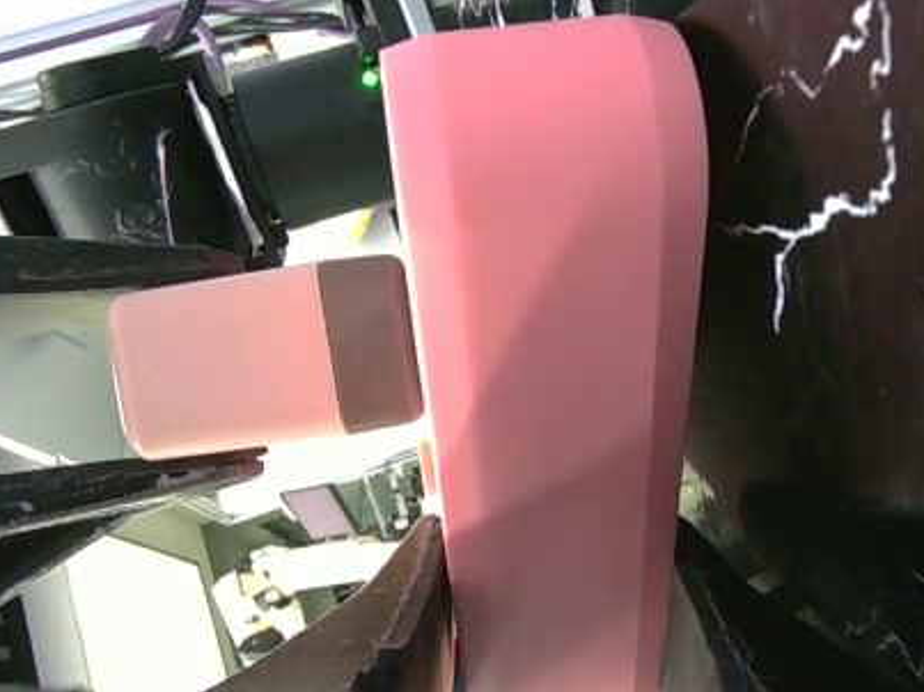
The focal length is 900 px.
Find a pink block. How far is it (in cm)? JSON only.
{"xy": [546, 138], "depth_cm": 8.1}
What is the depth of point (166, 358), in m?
0.131
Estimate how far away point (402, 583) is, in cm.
10.7
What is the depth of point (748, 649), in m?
0.087
